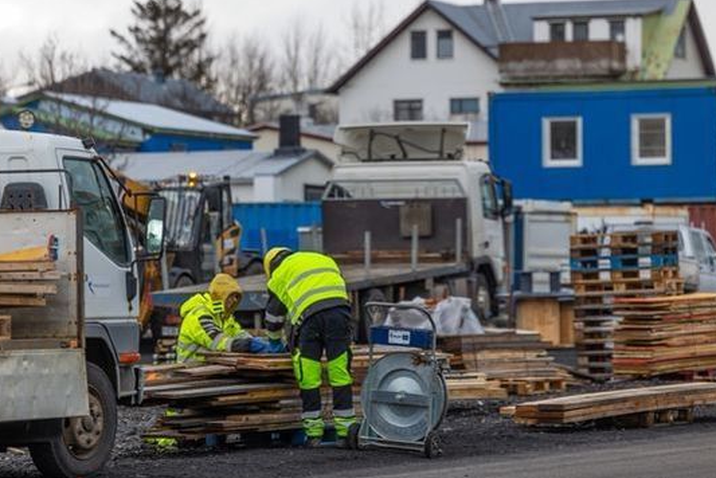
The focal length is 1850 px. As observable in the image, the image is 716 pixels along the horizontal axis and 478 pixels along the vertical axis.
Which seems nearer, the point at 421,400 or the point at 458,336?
the point at 421,400

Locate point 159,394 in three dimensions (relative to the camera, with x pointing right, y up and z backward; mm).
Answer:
(-1617, -1262, -15009)

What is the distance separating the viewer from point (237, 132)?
76.1m

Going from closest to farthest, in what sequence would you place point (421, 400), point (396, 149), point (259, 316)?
point (421, 400) < point (259, 316) < point (396, 149)

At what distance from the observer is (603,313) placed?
922 inches

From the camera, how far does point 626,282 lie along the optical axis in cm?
2382

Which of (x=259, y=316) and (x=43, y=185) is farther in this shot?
(x=259, y=316)

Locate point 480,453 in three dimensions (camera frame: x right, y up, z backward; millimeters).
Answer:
(1015, -1780, -15396)

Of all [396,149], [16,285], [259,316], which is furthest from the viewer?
[396,149]

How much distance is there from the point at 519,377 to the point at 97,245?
289 inches

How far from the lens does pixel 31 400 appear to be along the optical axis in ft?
41.3

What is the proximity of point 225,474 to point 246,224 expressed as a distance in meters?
35.4

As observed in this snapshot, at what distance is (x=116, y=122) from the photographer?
211 ft

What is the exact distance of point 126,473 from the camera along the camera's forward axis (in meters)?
13.9

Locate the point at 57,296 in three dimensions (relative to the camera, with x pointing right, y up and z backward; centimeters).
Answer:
(-210, -40, -1289)

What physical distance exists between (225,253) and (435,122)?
4508 mm

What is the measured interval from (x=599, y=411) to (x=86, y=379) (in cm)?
572

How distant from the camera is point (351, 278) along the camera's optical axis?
26.8 meters

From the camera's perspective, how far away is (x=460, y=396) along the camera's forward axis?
60.6 feet

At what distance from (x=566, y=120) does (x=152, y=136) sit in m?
24.2

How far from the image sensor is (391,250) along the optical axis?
29.7 metres

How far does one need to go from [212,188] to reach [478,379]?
14546 mm
